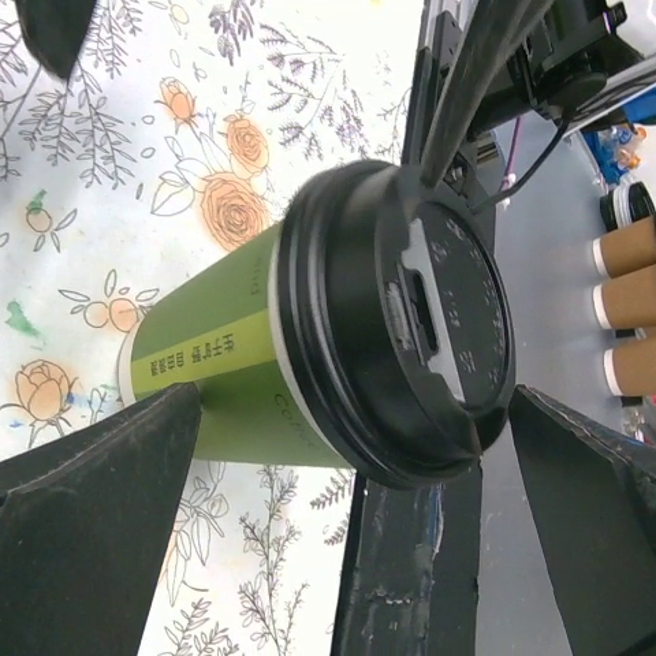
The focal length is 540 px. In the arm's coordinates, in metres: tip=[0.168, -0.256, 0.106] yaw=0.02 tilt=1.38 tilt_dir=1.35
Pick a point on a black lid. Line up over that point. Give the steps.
Black lid: pixel (399, 335)
Where the gripper would land: (354, 397)
Error right in the image ≈ -0.024 m, after correcting for the viewing angle (in raw pixels, the point is right of the landing spot)
Error up in the image ≈ 0.002 m
Image right, in the arm's axes = (cos(yaw), sin(yaw)) = (cos(0.02), sin(0.02)) = (1.000, 0.020)
Image up, in the arm's axes = (-sin(yaw), cos(yaw)) = (-0.020, 1.000)
Move = error right · image right + error up · image up = -0.024 · (1.000, 0.020) + 0.002 · (-0.020, 1.000) = (-0.024, 0.002) m
New position = tip + move = (0.168, -0.256) + (-0.024, 0.002) = (0.144, -0.254) m
Distance to move = √((-0.024)² + 0.002²) = 0.024 m
Already lined up (within 0.02 m)? 0.024 ≥ 0.02, so no
